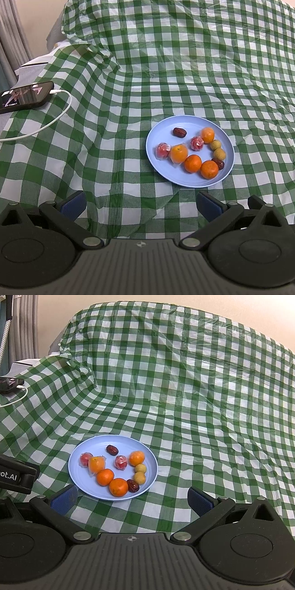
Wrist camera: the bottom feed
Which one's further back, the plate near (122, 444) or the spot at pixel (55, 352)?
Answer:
spot at pixel (55, 352)
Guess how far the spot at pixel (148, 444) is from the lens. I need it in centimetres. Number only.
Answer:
48
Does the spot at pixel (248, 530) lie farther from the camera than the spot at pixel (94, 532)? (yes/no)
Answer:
No
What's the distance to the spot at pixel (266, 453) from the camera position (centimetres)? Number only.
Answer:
52
